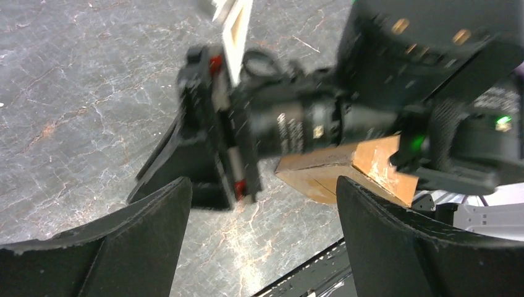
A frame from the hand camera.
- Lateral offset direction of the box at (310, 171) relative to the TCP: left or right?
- In the photo, the box is found to the right of the gripper.
